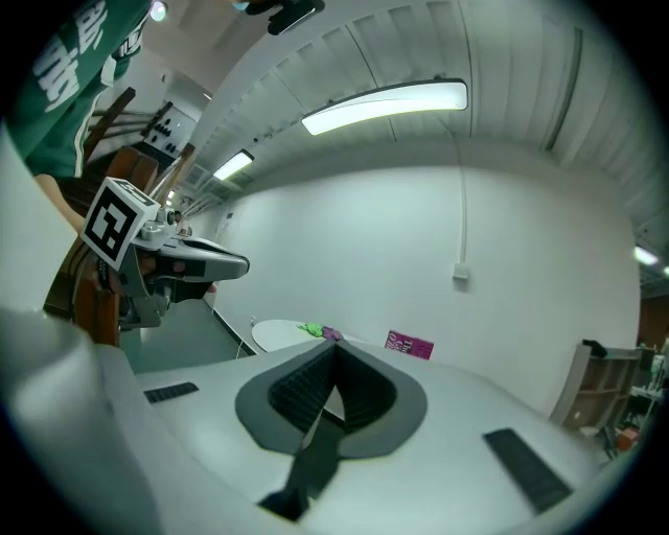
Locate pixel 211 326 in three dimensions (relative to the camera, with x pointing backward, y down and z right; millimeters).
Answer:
(-1829, 876, -1770)

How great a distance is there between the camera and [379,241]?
1087mm

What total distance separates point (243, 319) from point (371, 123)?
251.3 cm

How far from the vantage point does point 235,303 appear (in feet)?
6.15

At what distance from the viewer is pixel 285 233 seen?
163.8cm

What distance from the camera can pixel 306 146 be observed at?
163.7 centimetres

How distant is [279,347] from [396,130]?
1848 millimetres

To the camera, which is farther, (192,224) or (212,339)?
(192,224)

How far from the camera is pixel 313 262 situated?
134.8 cm

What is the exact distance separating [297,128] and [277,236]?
123.9 cm

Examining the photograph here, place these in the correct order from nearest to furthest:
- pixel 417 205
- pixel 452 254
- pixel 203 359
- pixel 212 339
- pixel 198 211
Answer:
pixel 452 254 < pixel 417 205 < pixel 203 359 < pixel 212 339 < pixel 198 211

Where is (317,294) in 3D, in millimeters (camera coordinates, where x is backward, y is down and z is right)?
(-1252, 234, -150)

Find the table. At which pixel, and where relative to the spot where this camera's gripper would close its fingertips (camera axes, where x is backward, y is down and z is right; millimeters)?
(280,332), offset (-660, 302, -282)

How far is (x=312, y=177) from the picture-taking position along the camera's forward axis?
5.468 ft

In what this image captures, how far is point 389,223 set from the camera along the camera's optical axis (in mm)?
1083

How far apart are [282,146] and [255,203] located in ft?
3.18

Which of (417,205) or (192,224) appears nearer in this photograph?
(417,205)

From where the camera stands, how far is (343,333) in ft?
3.47
